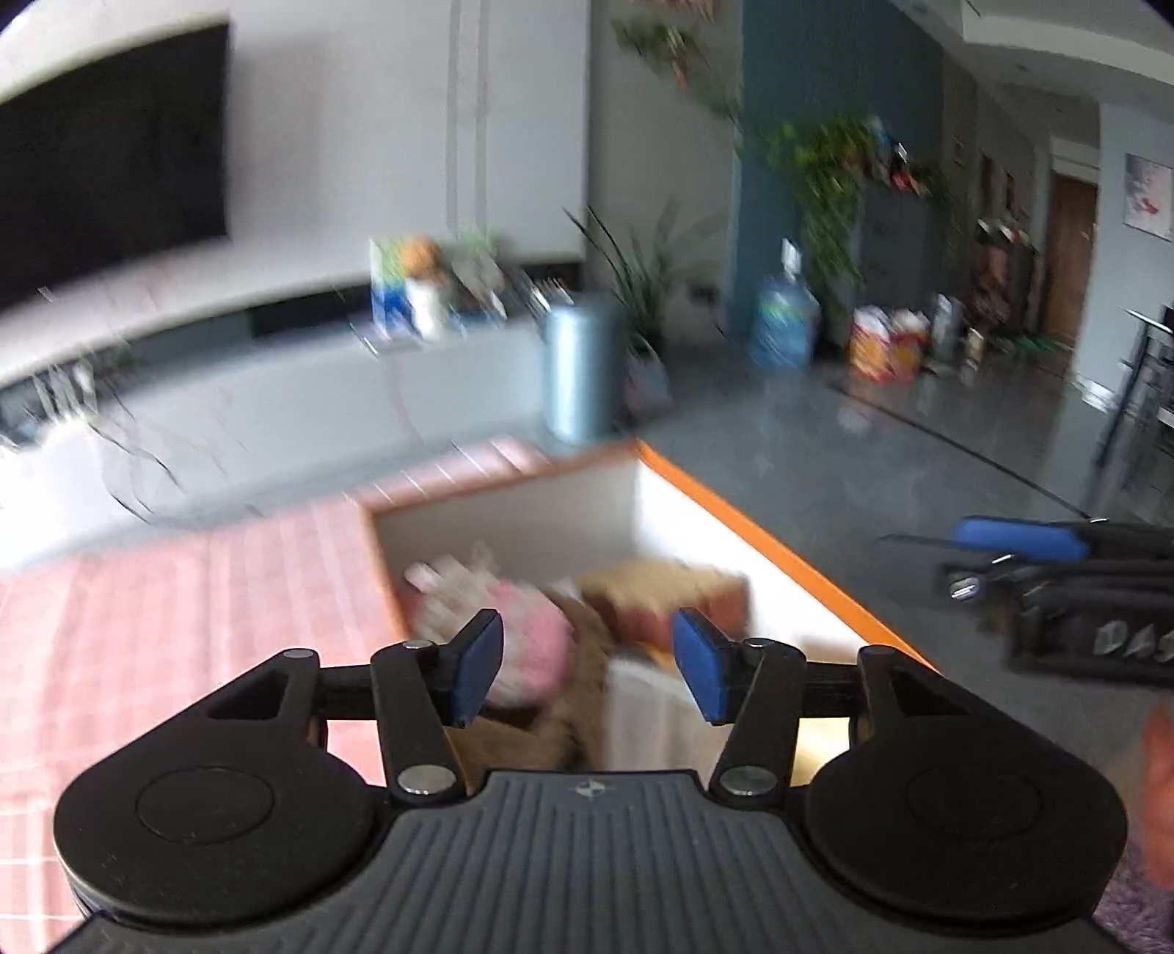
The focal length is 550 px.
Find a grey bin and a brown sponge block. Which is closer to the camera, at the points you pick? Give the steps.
Grey bin: at (585, 332), depth ≈ 150.6 cm
Brown sponge block: at (637, 597), depth ≈ 32.6 cm
Comparison: 32.6 < 150.6
Answer: brown sponge block
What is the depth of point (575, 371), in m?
1.564
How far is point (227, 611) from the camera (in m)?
0.391
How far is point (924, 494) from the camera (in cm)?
143.0
